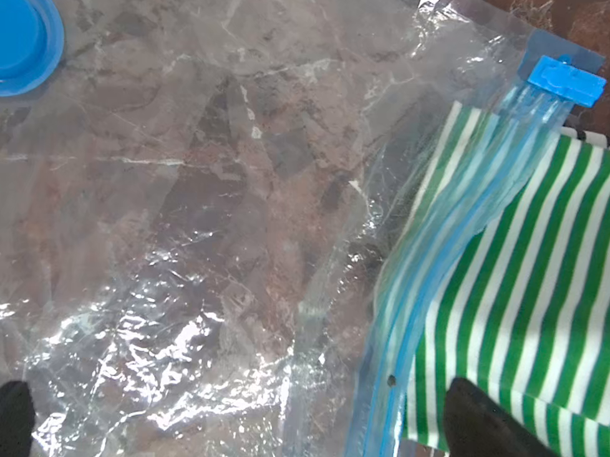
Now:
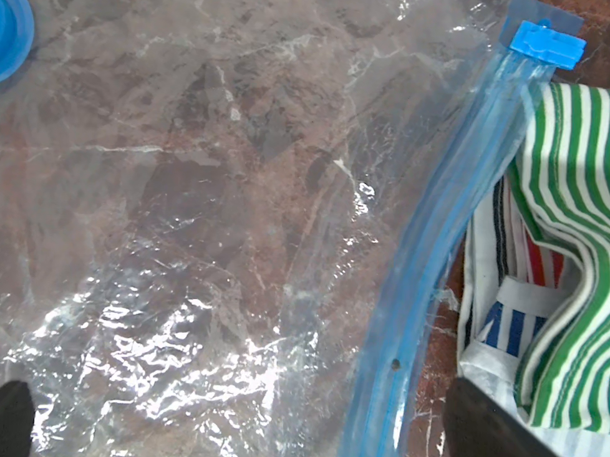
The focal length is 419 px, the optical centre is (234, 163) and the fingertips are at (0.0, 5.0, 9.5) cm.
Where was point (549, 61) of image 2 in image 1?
[568, 97]
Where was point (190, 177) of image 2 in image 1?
[210, 192]
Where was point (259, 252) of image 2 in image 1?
[275, 269]
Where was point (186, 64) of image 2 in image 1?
[210, 81]
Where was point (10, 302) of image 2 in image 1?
[29, 308]
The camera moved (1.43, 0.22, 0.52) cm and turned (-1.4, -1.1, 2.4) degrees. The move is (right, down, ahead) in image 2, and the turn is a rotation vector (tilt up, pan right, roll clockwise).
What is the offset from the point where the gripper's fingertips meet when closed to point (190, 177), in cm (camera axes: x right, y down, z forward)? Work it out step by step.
Same point in image 1: (210, 192)
Lens distortion: small
With the camera's turn undone = (210, 192) rotated by (1.4, 1.1, -2.4) degrees = (219, 183)
Disparity in x = 219 - 190 = 29 px
Pixels from centre = 219 - 234 = -15 px
Depth = (focal length · move right - pixels from centre · move ahead) / disparity = (419 · 1.43 - (-15) · 0.52) / 29 = (599.17 - (-7.8)) / 29 = 606.97 / 29 = 20.9 cm
Right of the camera = (x - centre x) · depth / focal length = (190 - 234) · 20.9 / 419 = -2.2 cm
Down from the camera = (y - centre y) · depth / focal length = (177 - 163) · 20.9 / 419 = 0.7 cm
Offset = (right, down, depth) - fingertips = (-2.2, 0.7, 20.9) - (0.0, 5.0, 9.5) = (-2.2, -4.3, 11.4) cm
Between the fingers? no
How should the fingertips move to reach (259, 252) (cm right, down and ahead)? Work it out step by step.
Same point in image 1: (275, 269)
Lens distortion: small
With the camera's turn undone = (275, 269) rotated by (1.4, 1.1, -2.4) degrees = (287, 256)
Disparity in x = 287 - 259 = 28 px
Pixels from centre = 287 - 234 = 53 px
Depth = (focal length · move right - pixels from centre · move ahead) / disparity = (419 · 1.43 - 53 · 0.52) / 28 = (599.17 - 27.56) / 28 = 571.61 / 28 = 20.4 cm
Right of the camera ≈ 1.2 cm
Down from the camera ≈ 4.1 cm
Offset = (right, down, depth) - fingertips = (1.2, 4.1, 20.4) - (0.0, 5.0, 9.5) = (1.2, -0.9, 10.9) cm
Between the fingers? no
